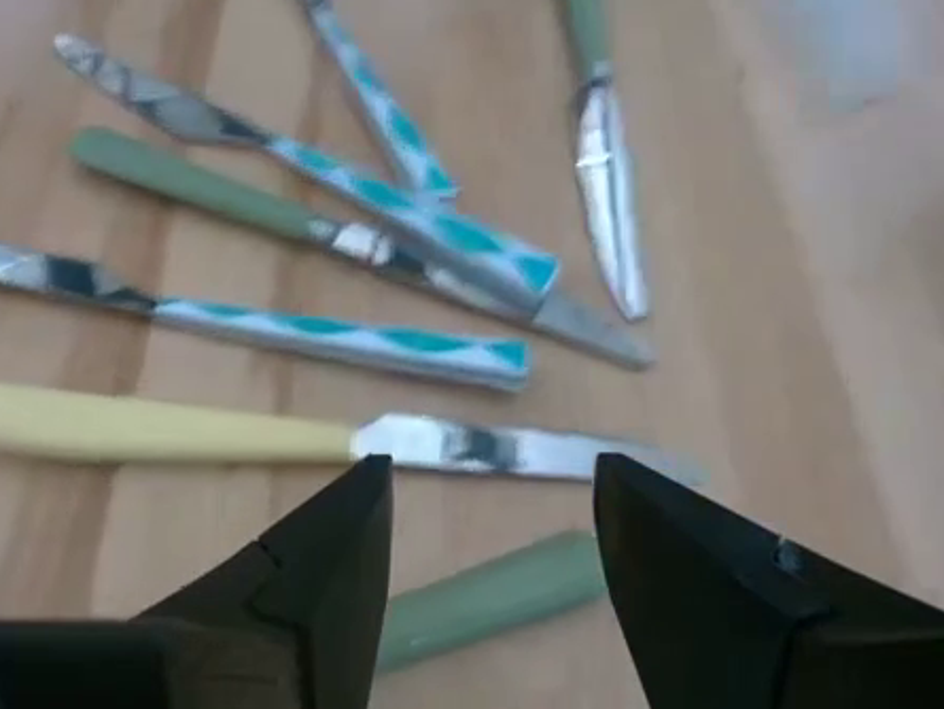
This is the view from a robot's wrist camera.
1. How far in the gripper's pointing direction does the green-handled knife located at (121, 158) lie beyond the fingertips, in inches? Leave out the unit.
6.0
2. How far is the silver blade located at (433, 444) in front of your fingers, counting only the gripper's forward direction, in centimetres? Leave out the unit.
8.3
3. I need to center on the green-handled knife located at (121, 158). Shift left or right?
left
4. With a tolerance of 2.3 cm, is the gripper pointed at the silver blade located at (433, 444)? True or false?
False
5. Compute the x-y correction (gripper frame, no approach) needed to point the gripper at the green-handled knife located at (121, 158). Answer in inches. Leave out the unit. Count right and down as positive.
(-4.6, -1.5)
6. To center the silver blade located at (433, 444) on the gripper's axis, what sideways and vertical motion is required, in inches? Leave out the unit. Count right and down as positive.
(-0.3, 1.5)
